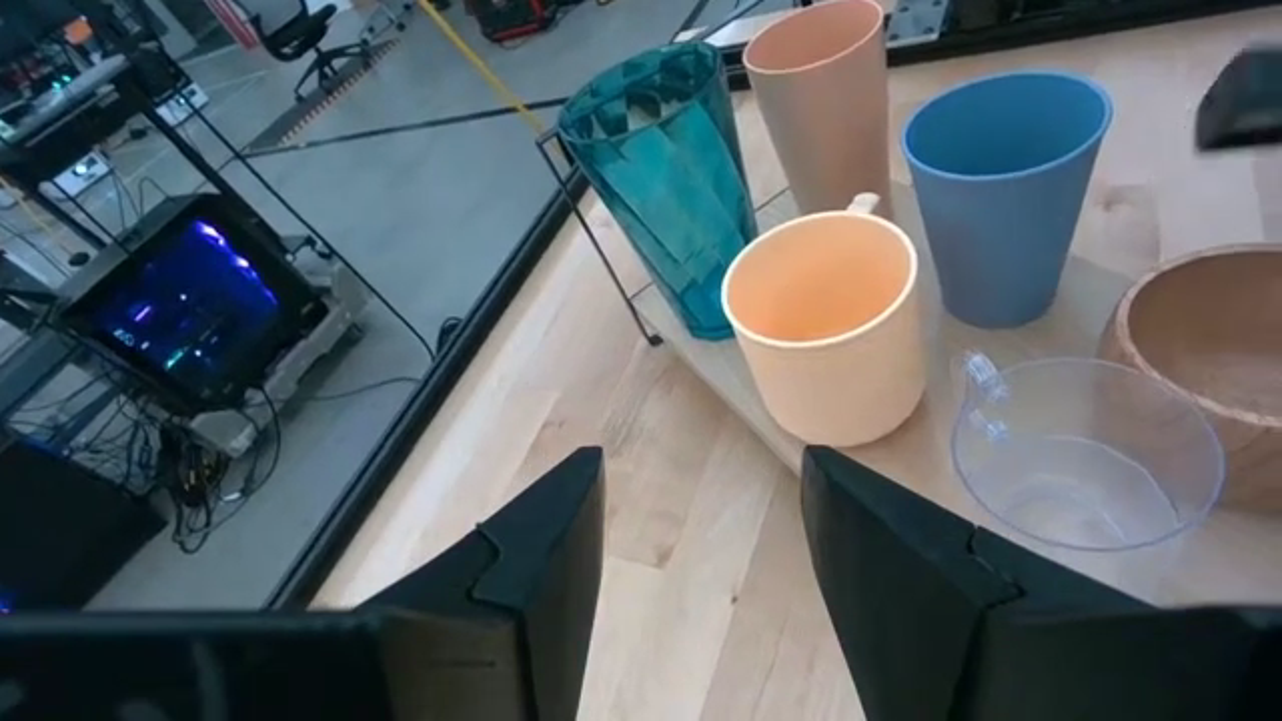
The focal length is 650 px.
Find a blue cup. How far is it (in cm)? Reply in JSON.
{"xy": [1004, 137], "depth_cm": 31.4}
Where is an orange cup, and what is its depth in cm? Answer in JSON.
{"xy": [822, 279], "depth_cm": 32.5}
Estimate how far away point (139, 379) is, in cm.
189.6
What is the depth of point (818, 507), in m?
0.10
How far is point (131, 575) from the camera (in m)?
1.90
